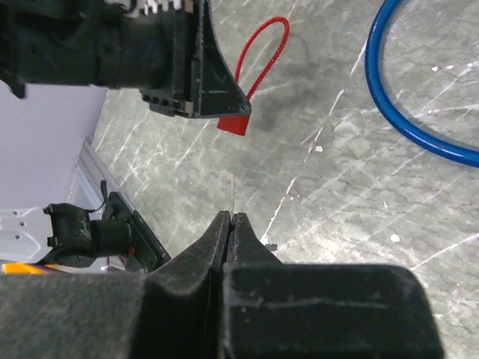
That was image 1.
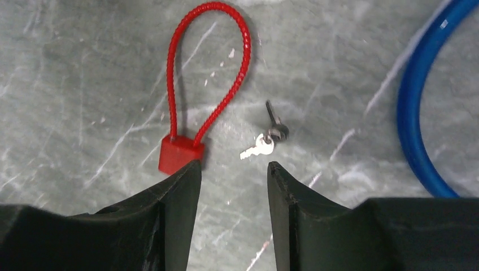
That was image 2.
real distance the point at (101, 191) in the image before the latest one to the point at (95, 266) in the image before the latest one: 140 mm.
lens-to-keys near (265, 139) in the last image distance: 192 mm.
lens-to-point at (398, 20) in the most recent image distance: 143 mm.
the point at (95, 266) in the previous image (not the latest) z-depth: 610 mm.
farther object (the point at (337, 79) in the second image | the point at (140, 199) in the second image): The point at (337, 79) in the second image.
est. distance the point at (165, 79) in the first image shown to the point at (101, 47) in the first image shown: 56 mm.
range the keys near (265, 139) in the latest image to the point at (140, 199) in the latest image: 119 mm.
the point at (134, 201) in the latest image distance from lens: 85 mm.
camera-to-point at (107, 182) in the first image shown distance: 653 mm.
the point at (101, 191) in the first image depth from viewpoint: 616 mm.
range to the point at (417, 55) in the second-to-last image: 274 mm.
